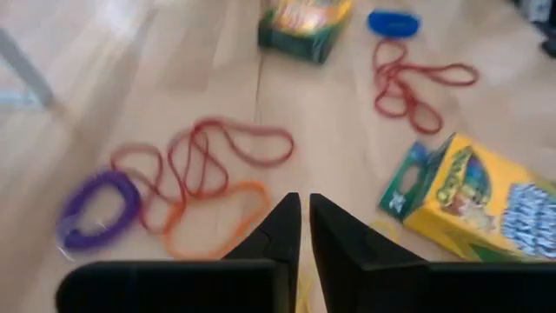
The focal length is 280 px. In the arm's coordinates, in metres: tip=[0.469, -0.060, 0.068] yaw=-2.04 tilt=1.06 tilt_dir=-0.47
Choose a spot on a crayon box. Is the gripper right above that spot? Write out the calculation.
Crayon box: at (478, 203)
Going straight down, the gripper lands at: (298, 271)
Error right in the picture ≈ 0.108 m
Error up in the picture ≈ 0.031 m
Picture right, in the arm's axes = (cos(yaw), sin(yaw)) = (cos(-2.04), sin(-2.04)) = (-0.452, -0.892)
Picture up, in the arm's axes = (-sin(yaw), cos(yaw)) = (0.892, -0.452)
Move = error right * picture right + error up * picture up = 0.108 * (-0.452, -0.892) + 0.031 * (0.892, -0.452) = (-0.021, -0.110) m
Target = tip + move = (0.469, -0.060) + (-0.021, -0.110) = (0.448, -0.170) m
Distance to move = sqrt((-0.021)^2 + (-0.110)^2) = 0.112 m
Lined up (within 0.02 m)? 0.112 >= 0.02, so no
